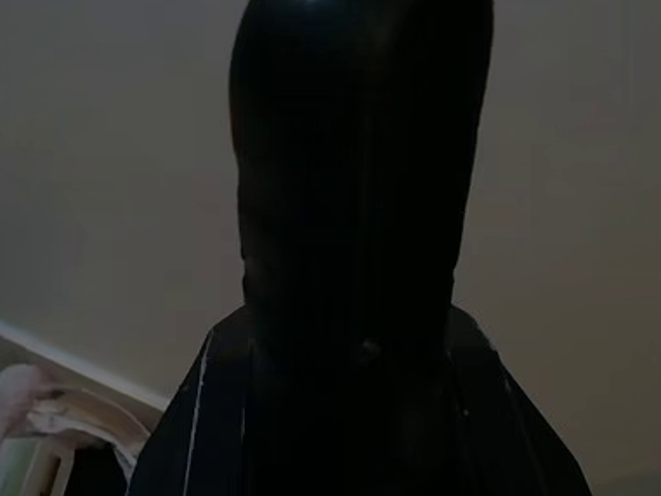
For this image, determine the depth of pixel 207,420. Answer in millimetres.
72 millimetres.

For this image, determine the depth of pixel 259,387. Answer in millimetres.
74 millimetres.

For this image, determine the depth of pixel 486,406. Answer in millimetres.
75 millimetres.

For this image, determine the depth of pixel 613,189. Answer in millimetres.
405 millimetres.

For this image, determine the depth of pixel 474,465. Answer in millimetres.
69 millimetres.

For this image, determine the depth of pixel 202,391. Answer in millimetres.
76 millimetres.

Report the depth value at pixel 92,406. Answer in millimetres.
697 millimetres.

